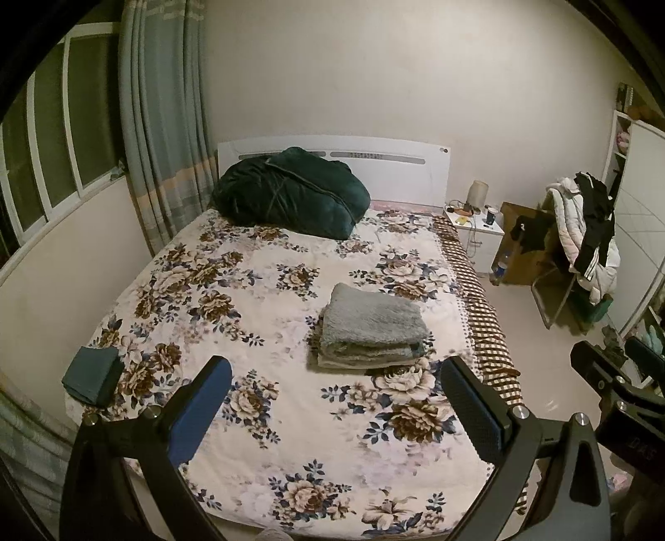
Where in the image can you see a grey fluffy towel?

370,329

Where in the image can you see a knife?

The camera can't see the knife from here.

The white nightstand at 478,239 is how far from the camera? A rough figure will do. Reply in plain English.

About 177 cm.

